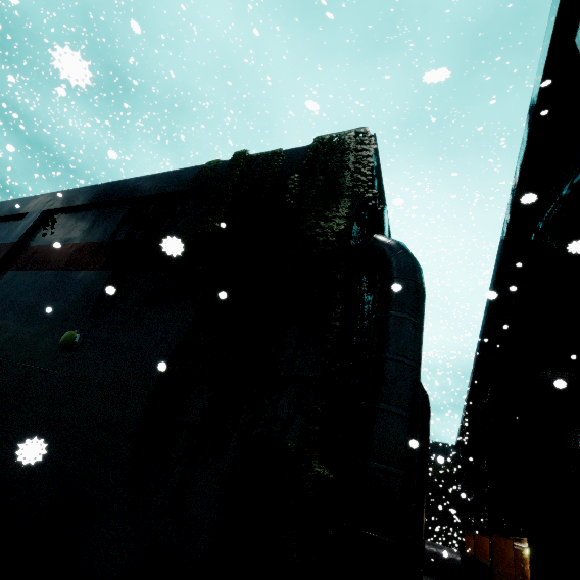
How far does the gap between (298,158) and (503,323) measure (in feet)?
54.9

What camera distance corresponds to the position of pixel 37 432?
5.74 m

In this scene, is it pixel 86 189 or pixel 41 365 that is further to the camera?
pixel 86 189

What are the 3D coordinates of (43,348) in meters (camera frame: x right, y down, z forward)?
(-5.41, 1.29, 7.08)

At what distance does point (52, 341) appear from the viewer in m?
7.11

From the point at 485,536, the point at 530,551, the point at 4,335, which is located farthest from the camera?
the point at 485,536

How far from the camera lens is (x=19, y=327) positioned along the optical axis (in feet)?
25.9

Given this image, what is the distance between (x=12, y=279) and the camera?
31.2ft

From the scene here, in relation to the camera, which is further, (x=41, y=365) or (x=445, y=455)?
(x=445, y=455)

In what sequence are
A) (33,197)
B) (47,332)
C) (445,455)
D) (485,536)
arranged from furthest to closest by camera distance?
(445,455) > (485,536) > (33,197) > (47,332)

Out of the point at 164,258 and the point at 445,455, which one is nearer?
the point at 164,258

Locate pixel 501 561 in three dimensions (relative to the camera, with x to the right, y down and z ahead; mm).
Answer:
(10886, 13875, 16711)

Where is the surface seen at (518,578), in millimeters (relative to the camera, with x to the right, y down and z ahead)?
(20785, 26178, 29632)

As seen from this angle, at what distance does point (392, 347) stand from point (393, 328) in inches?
14.4

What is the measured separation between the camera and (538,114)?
9541 mm

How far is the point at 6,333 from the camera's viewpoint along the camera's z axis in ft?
26.1

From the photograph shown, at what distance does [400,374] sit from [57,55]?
5419 millimetres

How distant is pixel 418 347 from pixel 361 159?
12.3 feet

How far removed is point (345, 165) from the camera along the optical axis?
6.48 metres

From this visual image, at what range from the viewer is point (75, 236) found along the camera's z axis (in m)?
9.67

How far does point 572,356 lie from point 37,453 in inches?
442

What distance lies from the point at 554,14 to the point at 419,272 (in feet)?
23.9

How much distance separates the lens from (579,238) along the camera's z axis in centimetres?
503
